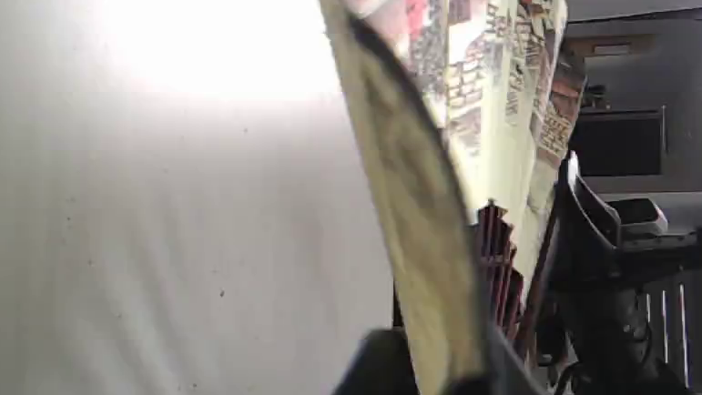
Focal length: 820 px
> Say which is more distant from the camera: point <597, 267> or point <444, 381>.
I'd go with point <597, 267>.
> What's the distance to point <644, 110> from the camera position?
It's 584.3 cm away.
> Can you tell me which is farther away, point <203, 329> or point <299, 1>?
Point <299, 1> is the farther one.
> What's the z-distance of point <285, 270> from the camera?
I'd say 50.7 cm.
> Find the distance between point <285, 270> and point <644, 110>.
I get 580.2 cm.
